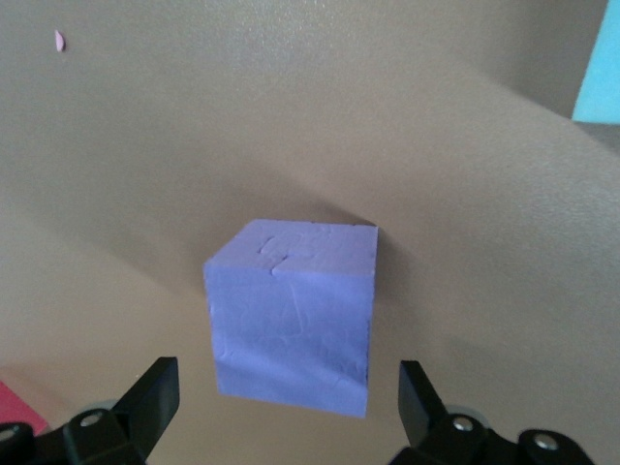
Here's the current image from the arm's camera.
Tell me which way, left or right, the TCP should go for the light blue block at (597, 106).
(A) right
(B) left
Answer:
A
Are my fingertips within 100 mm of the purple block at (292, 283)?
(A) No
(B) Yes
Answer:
B
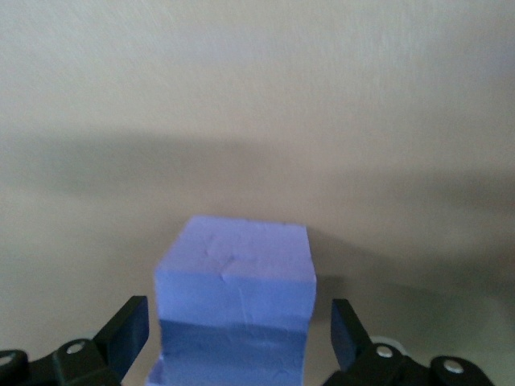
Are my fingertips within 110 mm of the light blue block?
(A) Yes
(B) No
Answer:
A
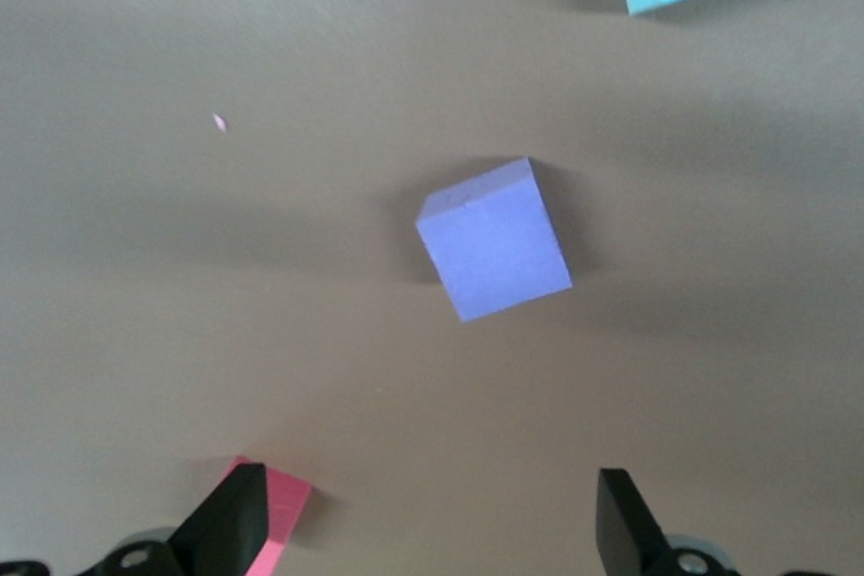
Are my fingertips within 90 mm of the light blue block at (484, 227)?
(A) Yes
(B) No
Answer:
B
